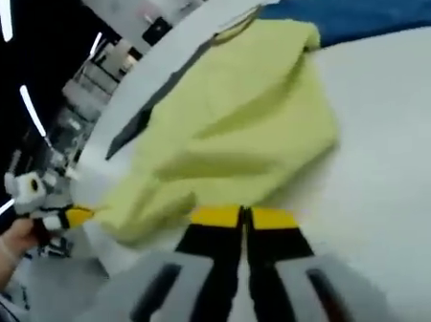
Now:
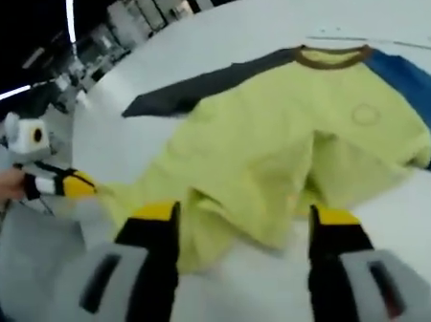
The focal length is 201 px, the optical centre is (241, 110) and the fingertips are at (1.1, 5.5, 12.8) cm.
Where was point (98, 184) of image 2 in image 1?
[94, 208]
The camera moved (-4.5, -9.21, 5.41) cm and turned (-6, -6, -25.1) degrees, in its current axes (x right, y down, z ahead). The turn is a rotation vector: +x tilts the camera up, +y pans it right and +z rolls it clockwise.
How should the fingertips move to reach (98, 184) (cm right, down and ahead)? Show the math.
Same point in image 1: (94, 208)
Lens distortion: too large to triangulate
Depth by eye ≈ 22.7 cm
Right of the camera ≈ -21.2 cm
Down from the camera ≈ 11.0 cm
From the fingertips = (right, down, depth) - fingertips = (-21.2, 11.0, 22.7) - (1.1, 5.5, 12.8) = (-22.3, 5.5, 9.9) cm
Between the fingers? no
